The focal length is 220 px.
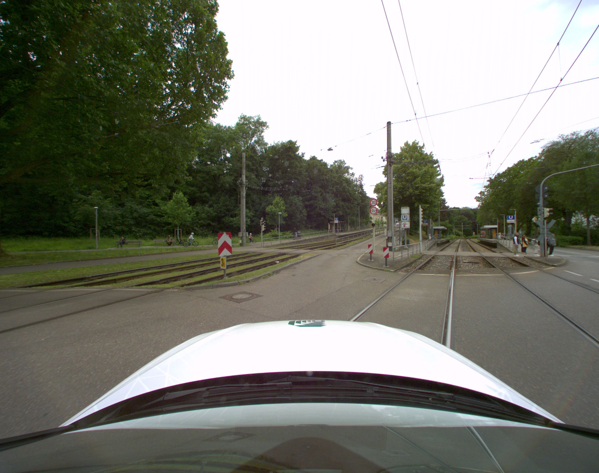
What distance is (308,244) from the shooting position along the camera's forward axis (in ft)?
102

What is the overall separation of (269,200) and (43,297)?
3439 cm

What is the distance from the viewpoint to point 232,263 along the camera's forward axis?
12.1m

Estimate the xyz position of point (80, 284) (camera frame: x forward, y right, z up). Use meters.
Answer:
(7.34, -7.30, -1.61)

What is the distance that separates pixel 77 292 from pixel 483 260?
20.7 meters

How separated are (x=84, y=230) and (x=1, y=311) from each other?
35.4 m

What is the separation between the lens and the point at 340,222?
5484 centimetres

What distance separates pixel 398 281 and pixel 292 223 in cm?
3433

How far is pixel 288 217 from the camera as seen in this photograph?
4112cm

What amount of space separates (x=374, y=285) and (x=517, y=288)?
12.9ft

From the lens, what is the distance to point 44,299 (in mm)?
5453

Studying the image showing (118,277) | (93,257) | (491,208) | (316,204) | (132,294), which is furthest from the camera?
(491,208)

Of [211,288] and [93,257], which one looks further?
[93,257]

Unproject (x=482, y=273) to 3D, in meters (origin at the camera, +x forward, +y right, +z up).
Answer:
(9.02, 7.21, -1.51)

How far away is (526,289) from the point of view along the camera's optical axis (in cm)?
616

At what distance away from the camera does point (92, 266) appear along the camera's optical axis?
11.5 metres

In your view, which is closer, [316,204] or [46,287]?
[46,287]

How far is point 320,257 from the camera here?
14575 millimetres

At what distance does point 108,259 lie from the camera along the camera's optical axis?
1423cm

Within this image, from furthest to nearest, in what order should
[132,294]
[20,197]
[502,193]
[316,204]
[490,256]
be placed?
1. [502,193]
2. [316,204]
3. [20,197]
4. [490,256]
5. [132,294]

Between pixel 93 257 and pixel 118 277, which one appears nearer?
pixel 118 277

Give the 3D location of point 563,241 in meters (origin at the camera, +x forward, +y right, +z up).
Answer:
(33.75, 39.04, -0.85)

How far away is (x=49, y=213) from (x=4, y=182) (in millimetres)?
24448
